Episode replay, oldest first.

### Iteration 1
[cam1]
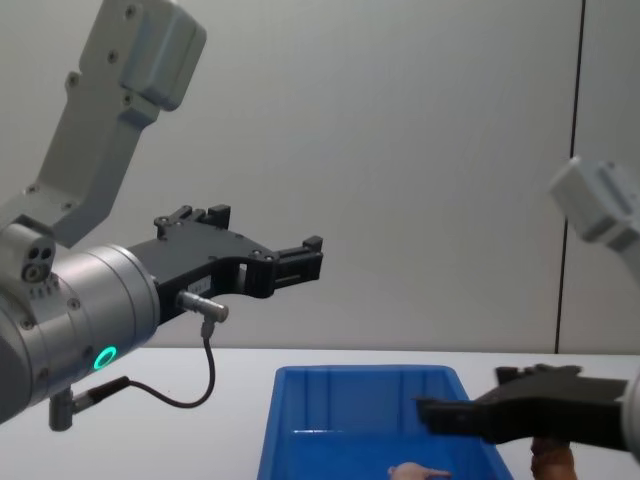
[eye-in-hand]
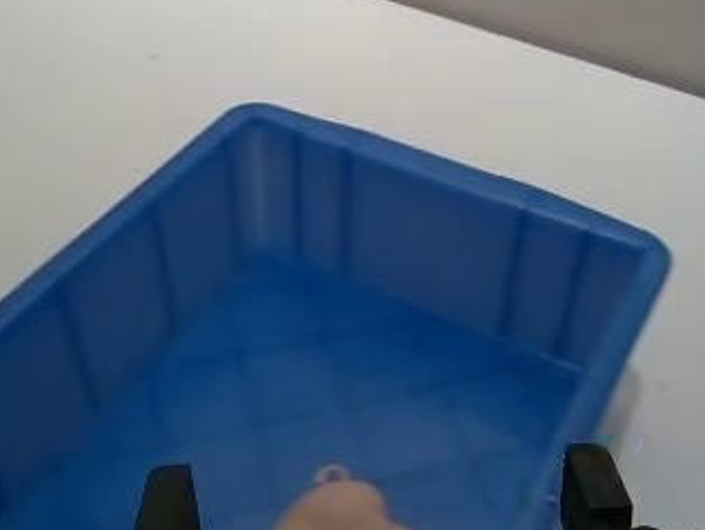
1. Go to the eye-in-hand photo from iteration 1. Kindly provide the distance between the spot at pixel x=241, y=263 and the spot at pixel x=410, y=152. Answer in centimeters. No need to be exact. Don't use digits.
Nine centimetres
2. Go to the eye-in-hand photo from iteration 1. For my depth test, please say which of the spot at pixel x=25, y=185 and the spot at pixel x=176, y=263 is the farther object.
The spot at pixel x=25, y=185

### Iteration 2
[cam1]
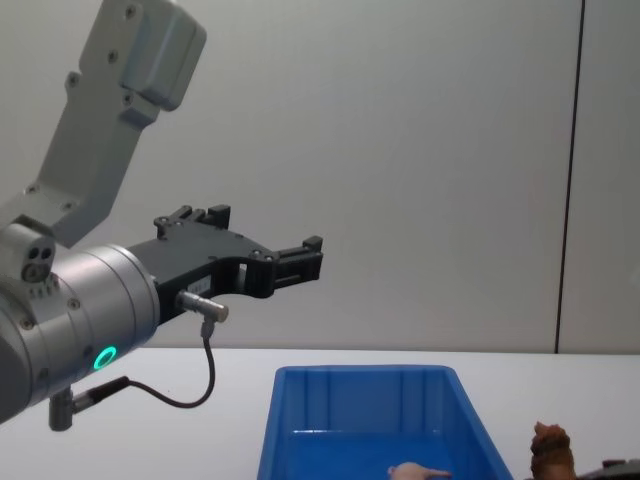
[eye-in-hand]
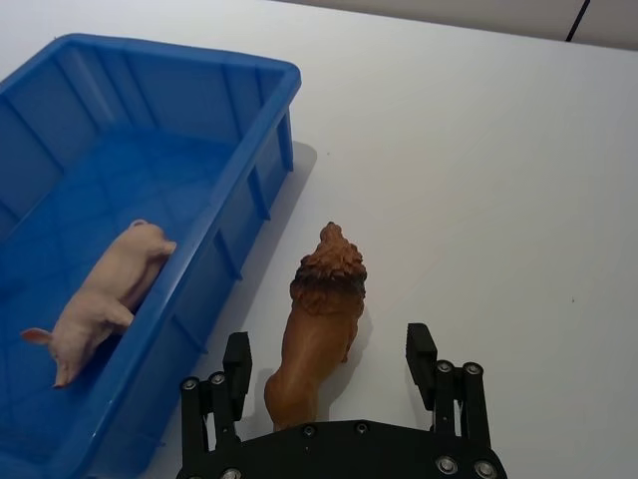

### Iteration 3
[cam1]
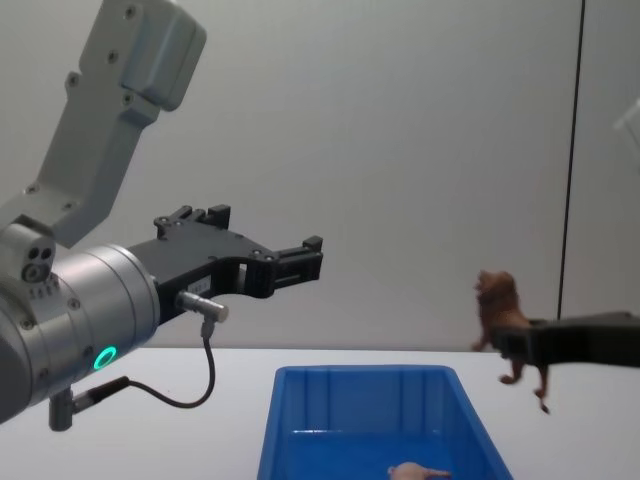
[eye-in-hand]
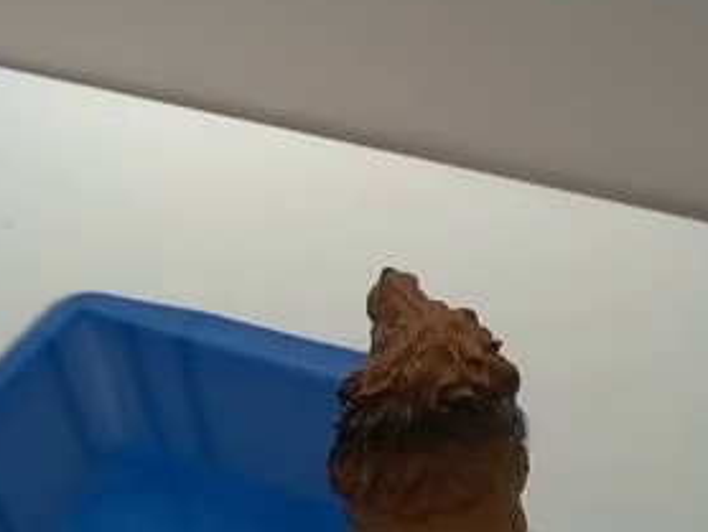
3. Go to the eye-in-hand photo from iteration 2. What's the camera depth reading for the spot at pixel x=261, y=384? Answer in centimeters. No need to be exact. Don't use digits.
Twenty centimetres
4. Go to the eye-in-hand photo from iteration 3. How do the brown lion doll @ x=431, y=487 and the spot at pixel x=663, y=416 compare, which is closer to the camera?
The brown lion doll @ x=431, y=487
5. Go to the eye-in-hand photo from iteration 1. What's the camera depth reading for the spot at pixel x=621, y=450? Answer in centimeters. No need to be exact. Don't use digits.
Thirty-two centimetres
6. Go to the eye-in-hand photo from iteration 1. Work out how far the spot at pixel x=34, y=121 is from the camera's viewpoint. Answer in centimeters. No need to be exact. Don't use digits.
Forty-seven centimetres
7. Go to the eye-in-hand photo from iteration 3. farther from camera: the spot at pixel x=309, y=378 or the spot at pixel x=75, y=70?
The spot at pixel x=75, y=70
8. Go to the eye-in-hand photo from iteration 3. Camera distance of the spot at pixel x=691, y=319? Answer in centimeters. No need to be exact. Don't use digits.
Forty-five centimetres
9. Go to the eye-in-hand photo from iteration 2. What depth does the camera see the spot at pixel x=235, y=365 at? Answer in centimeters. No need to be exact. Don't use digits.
Sixteen centimetres
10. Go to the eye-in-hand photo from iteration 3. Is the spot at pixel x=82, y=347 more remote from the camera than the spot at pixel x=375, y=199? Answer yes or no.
No
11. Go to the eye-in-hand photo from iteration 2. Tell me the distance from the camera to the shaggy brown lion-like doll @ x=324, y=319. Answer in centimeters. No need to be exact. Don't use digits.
Sixteen centimetres
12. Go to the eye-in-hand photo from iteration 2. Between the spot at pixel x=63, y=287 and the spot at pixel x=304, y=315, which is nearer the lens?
The spot at pixel x=304, y=315
